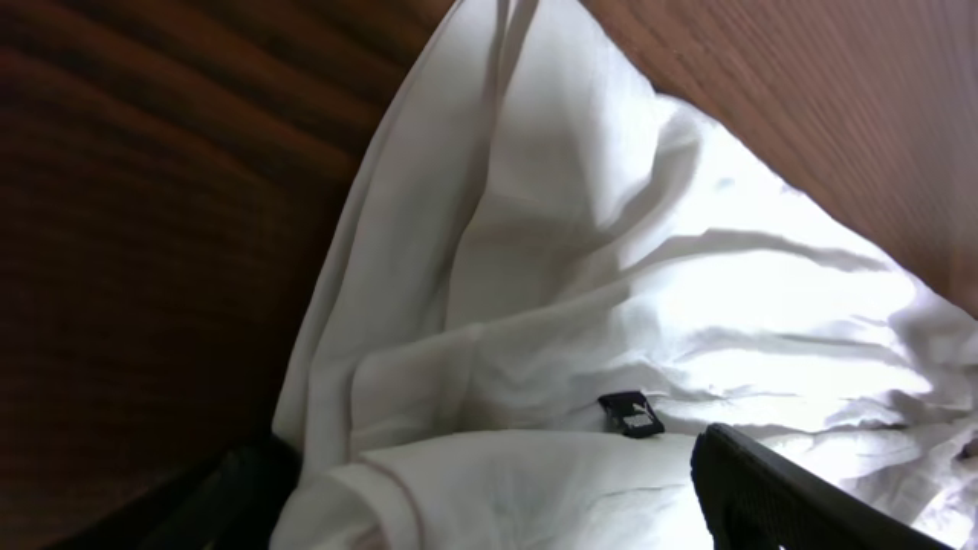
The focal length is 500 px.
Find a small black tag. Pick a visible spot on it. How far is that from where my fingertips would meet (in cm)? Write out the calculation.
Where the fingertips would meet: pixel (487, 451), depth ≈ 9.5 cm
Small black tag: pixel (627, 413), depth ≈ 13.3 cm
Forward = object depth − fingertip depth = 13.3 − 9.5 = 3.8 cm
Right of the fingertips ≈ 3.7 cm
Down from the fingertips ≈ 0.3 cm
Total distance = √(forward² + right² + down²) = √(3.8² + 3.7² + 0.3²) = 5.3 cm
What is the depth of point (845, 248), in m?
0.21
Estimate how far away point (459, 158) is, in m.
0.11
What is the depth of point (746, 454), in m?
0.08
